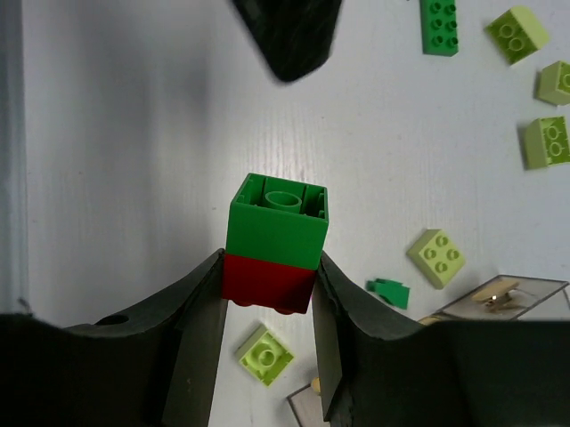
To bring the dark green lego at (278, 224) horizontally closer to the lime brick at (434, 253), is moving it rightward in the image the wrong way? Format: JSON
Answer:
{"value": "no"}
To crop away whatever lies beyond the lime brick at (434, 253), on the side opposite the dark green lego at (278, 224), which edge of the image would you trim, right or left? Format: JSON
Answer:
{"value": "right"}
